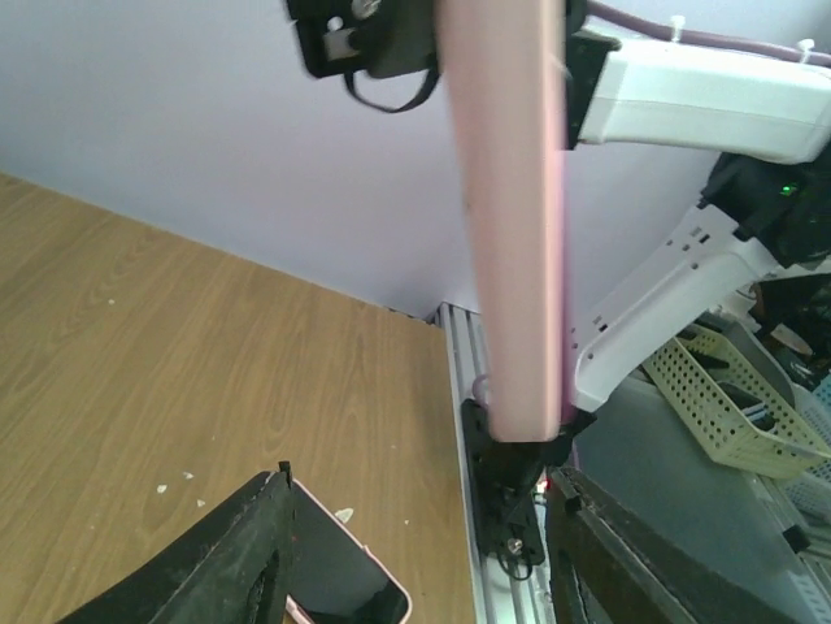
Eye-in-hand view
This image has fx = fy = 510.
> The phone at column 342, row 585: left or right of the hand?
left
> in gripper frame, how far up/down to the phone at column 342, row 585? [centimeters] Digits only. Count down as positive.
27.4
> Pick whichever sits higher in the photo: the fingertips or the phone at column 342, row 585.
the fingertips
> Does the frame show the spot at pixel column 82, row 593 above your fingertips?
no
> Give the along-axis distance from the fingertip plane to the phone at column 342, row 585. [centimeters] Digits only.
18.6
